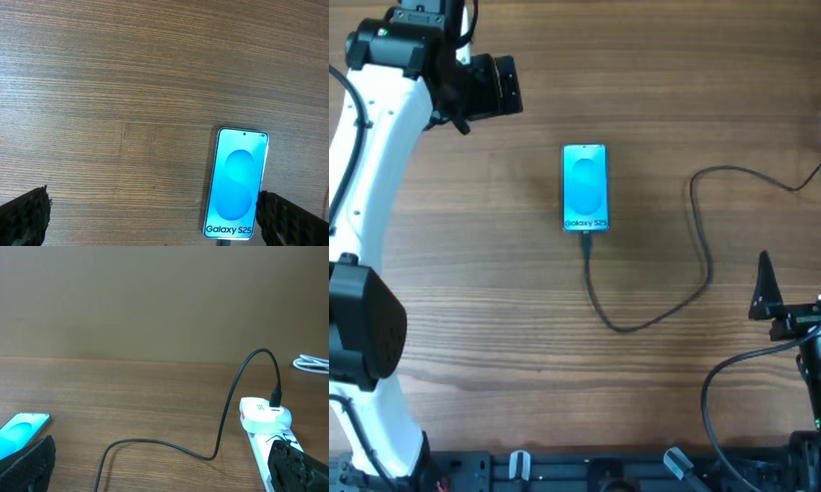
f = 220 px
> From this vantage point, how far off is the phone located at column 236, row 184?
Options: 1251 mm | 288 mm | 138 mm | 600 mm
288 mm
> With respect to the gripper, is the phone located at column 236, row 184 located on the left or on the right?
Options: left | right
right
